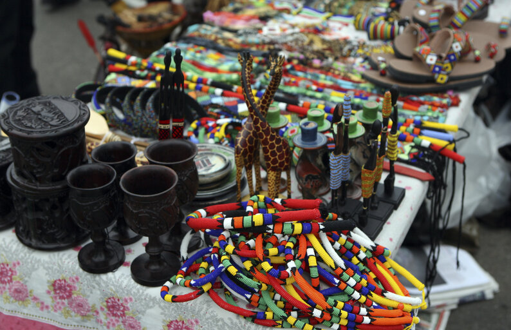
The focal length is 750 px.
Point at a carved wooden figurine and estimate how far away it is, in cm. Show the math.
Location: (266, 134)
Edges: (244, 51), (288, 197)
Span in the image = √((288 - 244)² + (197 - 51)²) = 152 px
Physical span ≈ 22.1 cm
Depth = focal length × physical span / span in the image = 750 × 22.1 / 152 = 109.0 cm
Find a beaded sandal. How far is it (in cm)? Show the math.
Location: (418, 86)
Edges: (363, 77), (481, 84)
Span in the image = √((481 - 363)² + (84 - 77)²) = 118 px
Physical span ≈ 24.4 cm
Depth = focal length × physical span / span in the image = 750 × 24.4 / 118 = 155.1 cm
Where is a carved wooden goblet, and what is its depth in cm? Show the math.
Location: (151, 219)
Edges: (148, 165), (155, 285)
Span in the image = √((155 - 148)² + (285 - 165)²) = 120 px
Physical span ≈ 16.1 cm
Depth = focal length × physical span / span in the image = 750 × 16.1 / 120 = 100.6 cm
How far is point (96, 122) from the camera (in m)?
1.376
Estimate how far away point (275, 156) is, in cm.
109.5
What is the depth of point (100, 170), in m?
1.032
